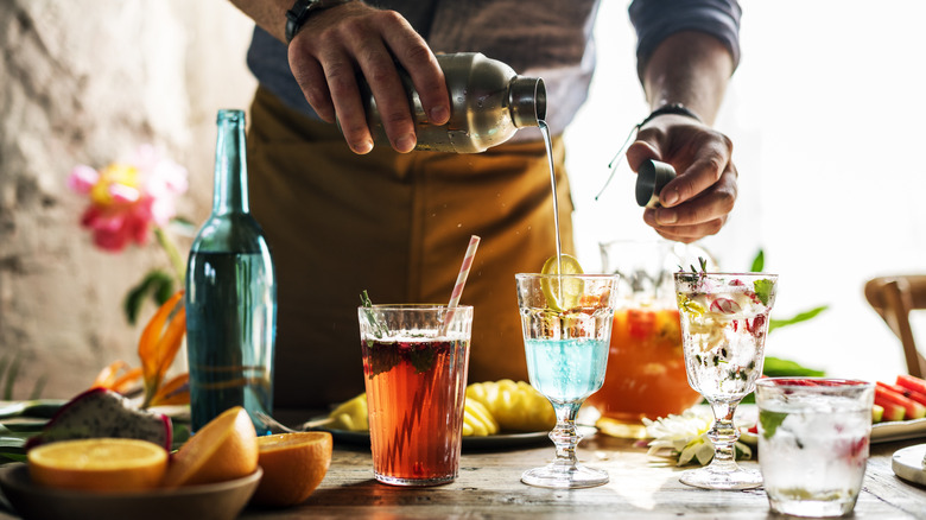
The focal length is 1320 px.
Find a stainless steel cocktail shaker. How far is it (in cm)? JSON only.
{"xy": [470, 105], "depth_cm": 105.2}
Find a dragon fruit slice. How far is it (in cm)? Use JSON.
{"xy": [105, 420], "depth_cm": 89.8}
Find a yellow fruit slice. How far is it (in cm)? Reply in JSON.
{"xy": [99, 464], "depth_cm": 81.7}
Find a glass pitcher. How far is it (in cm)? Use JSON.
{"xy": [644, 337], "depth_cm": 126.0}
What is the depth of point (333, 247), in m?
1.531
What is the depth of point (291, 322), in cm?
153.8
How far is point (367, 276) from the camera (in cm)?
152.0
